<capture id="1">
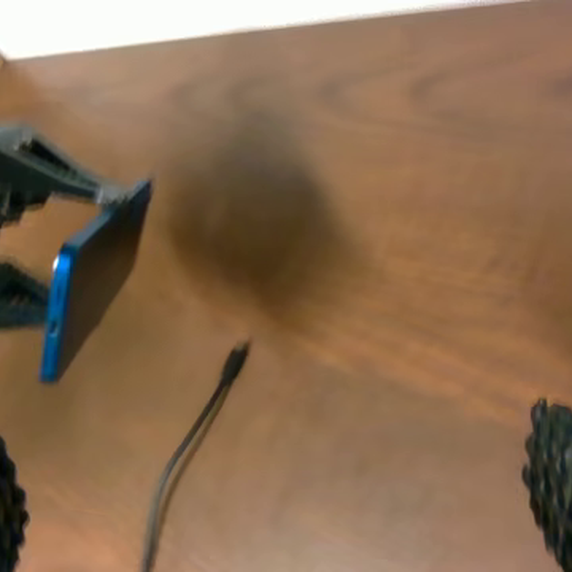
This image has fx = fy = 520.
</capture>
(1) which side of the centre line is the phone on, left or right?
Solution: Left
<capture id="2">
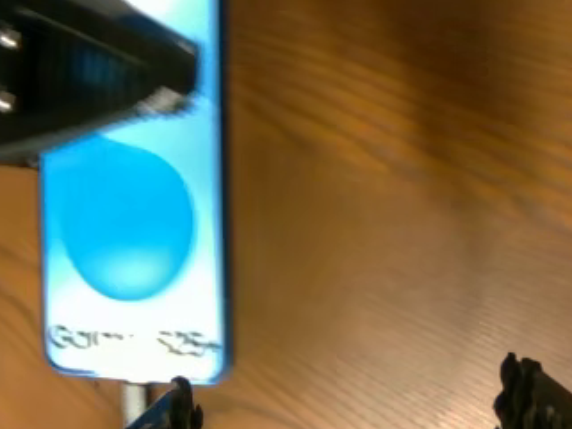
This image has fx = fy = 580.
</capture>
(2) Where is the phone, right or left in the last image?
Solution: Left
